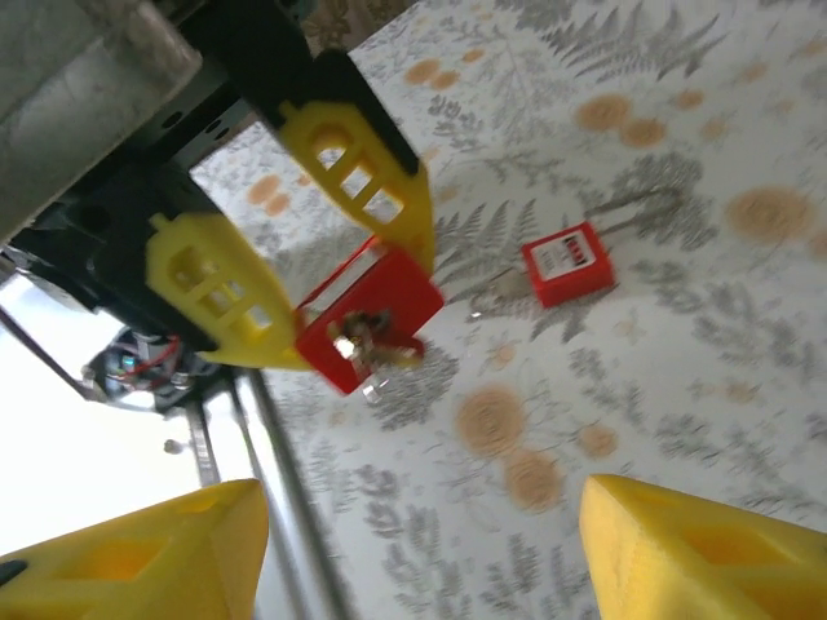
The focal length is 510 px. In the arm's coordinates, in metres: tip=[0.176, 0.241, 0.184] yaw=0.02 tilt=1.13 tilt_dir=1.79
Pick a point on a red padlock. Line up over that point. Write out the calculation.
Red padlock: pixel (380, 283)
Where the gripper would land: (577, 607)
Offset right in the picture ≈ -0.010 m
Offset up in the picture ≈ 0.056 m
Picture right, in the arm's axes = (cos(yaw), sin(yaw)) = (cos(0.02), sin(0.02)) = (1.000, 0.020)
Picture up, in the arm's axes = (-sin(yaw), cos(yaw)) = (-0.020, 1.000)
Move = offset right × picture right + offset up × picture up = -0.010 × (1.000, 0.020) + 0.056 × (-0.020, 1.000) = (-0.011, 0.056) m
New position = tip + move = (0.176, 0.241) + (-0.011, 0.056) = (0.165, 0.297) m
Length of the move = √((-0.011)² + 0.056²) = 0.057 m
Lined up to begin with (within 0.02 m)? 0.057 ≥ 0.02, so no
